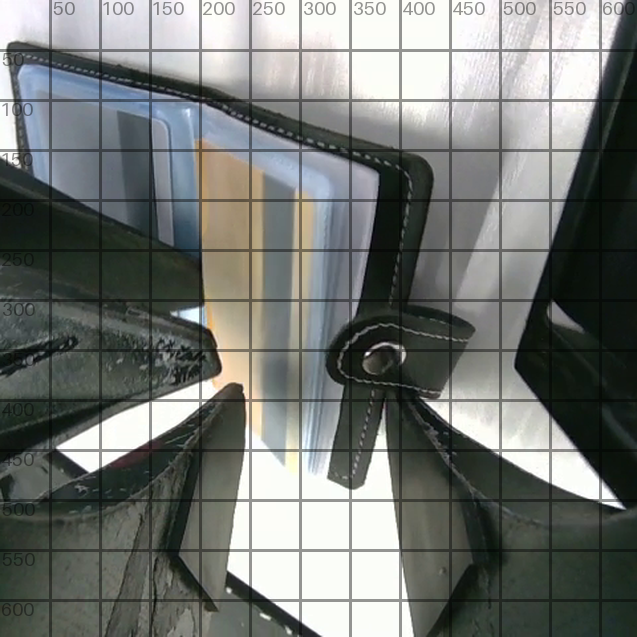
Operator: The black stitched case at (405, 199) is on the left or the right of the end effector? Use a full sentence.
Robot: The lateral correction needed for the black stitched case at (405, 199) is to the right.
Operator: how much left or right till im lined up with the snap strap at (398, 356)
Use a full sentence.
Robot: To line the gripper up with the snap strap at (398, 356), it needs to move 2.1 centimeters to the right.
